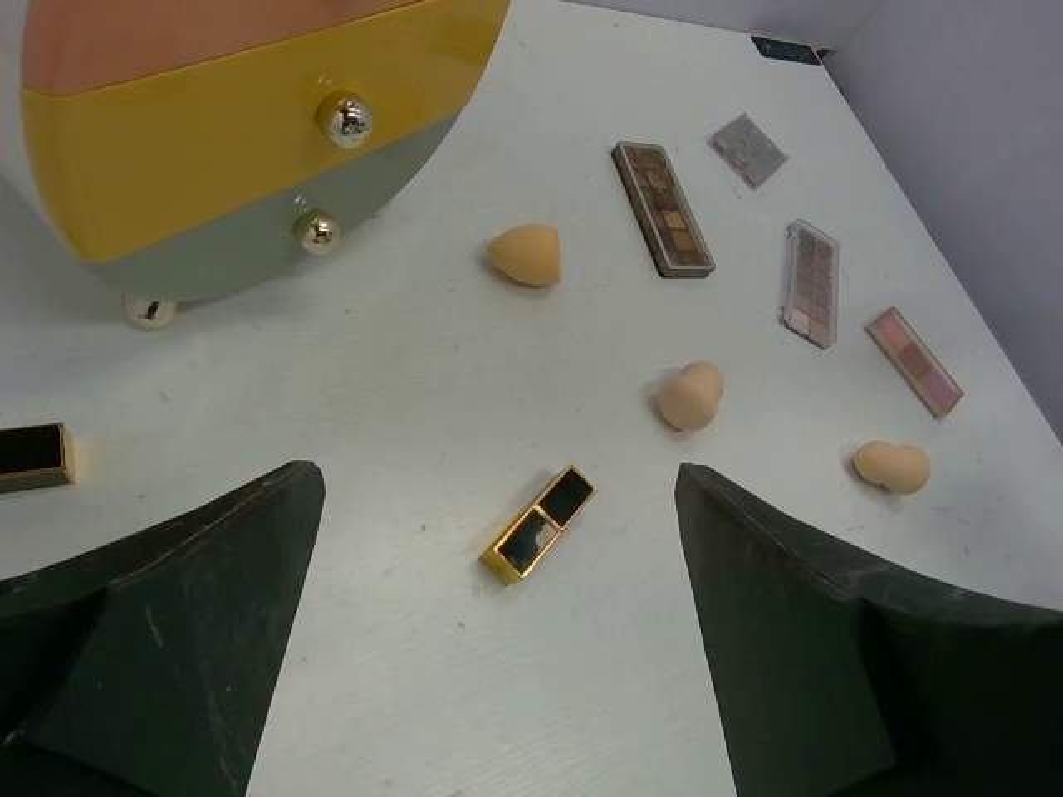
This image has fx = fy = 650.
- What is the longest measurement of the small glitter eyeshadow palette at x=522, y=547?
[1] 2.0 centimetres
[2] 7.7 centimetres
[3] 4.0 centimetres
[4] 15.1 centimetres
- 2
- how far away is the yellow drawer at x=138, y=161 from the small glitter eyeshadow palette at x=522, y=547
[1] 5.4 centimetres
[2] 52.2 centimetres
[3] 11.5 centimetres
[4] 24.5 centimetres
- 4
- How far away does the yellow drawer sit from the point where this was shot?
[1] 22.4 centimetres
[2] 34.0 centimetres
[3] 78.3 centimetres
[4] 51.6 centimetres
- 1
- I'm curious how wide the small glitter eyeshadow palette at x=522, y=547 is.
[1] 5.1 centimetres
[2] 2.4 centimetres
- 2
